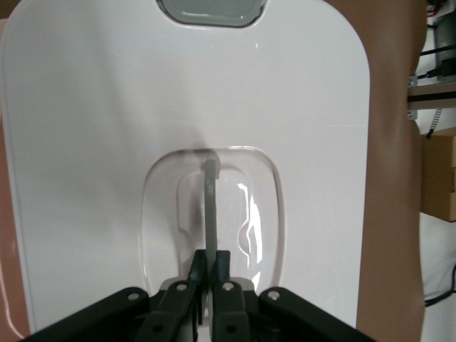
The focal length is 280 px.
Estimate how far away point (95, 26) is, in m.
0.175
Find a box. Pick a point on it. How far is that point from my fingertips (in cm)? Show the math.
Where the fingertips would meet: at (212, 278), depth ≈ 16.4 cm
Box: at (437, 149), depth ≈ 52.4 cm
Forward = object depth - fingertip depth = 52.4 - 16.4 = 36.0 cm
Right of the fingertips ≈ 40.8 cm
Down from the fingertips ≈ -11.0 cm
Distance = √(forward² + right² + down²) = √(36.0² + 40.8² + (-11.0)²) = 55.5 cm
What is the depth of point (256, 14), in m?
0.214
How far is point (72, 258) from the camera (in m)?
0.196
